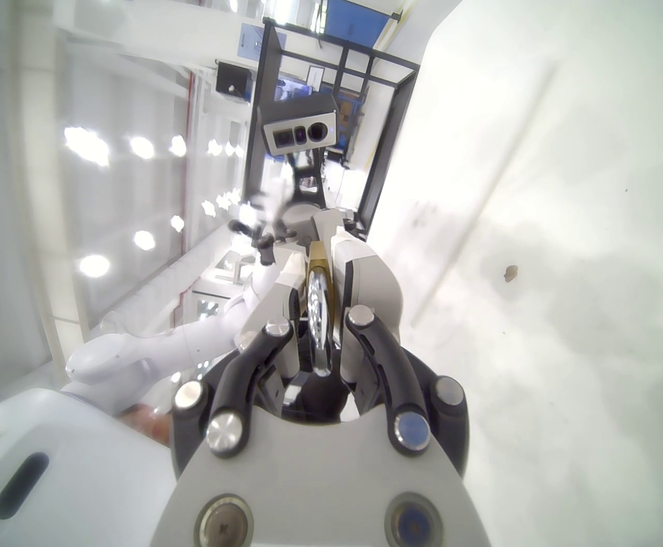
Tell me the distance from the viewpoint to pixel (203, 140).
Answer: I'd estimate 4909 mm.
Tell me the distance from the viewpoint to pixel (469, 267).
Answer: I'd estimate 245 mm.
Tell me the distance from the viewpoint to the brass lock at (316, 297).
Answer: I'd estimate 109 mm.
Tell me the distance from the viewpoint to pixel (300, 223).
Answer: I'd estimate 217 mm.
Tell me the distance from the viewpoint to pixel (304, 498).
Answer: I'd estimate 48 mm.
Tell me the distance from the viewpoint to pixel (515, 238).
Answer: I'd estimate 197 mm.
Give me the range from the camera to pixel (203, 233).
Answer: Its depth is about 5818 mm.
